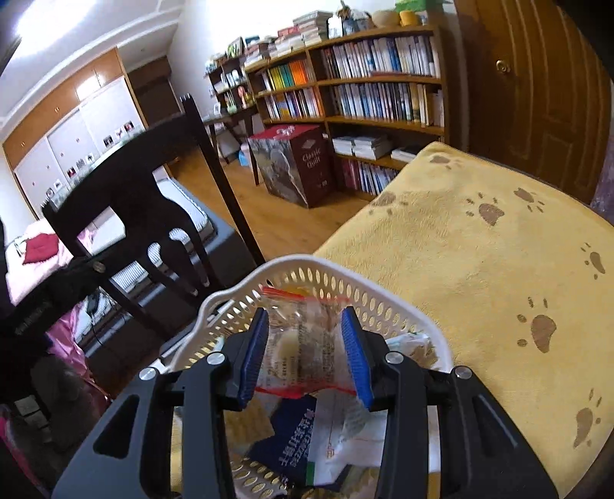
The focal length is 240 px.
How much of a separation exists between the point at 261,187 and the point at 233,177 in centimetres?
64.8

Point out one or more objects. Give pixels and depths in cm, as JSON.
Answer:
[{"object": "white perforated basket", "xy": [307, 268], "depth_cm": 18.4}, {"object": "yellow paw-print tablecloth", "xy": [479, 261], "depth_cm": 21.3}]

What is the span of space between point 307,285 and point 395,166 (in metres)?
1.274

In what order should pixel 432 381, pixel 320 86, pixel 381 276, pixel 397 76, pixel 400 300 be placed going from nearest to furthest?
pixel 432 381 < pixel 400 300 < pixel 381 276 < pixel 397 76 < pixel 320 86

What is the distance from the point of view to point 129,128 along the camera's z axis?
2.473 meters

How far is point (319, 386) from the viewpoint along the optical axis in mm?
113

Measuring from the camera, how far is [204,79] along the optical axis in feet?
8.187

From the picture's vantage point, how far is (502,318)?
16.7 centimetres

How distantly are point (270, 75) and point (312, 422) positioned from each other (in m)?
2.130

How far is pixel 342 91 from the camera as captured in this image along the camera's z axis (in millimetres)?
1198

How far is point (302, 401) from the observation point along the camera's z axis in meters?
0.118

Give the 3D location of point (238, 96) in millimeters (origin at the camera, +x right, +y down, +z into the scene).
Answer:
(-664, -1572, 1928)

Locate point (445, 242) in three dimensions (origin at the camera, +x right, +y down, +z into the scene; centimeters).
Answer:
(16.5, -1.2, 24.2)

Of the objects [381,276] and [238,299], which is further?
[381,276]

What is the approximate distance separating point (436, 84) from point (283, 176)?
1.194m

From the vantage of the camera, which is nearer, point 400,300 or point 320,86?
point 400,300

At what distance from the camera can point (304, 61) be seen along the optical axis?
1.225m

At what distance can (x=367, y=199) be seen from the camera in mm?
1599
